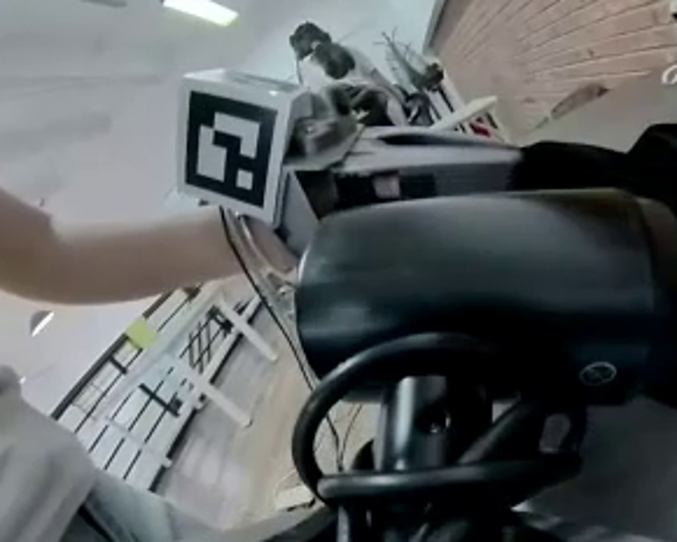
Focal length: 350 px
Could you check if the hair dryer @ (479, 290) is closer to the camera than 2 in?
No.
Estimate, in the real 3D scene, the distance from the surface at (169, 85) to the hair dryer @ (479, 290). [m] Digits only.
5.413
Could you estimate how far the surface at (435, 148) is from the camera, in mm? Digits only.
190
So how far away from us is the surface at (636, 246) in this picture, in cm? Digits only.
8.0
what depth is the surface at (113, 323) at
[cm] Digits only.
328.4
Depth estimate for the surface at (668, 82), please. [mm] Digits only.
409
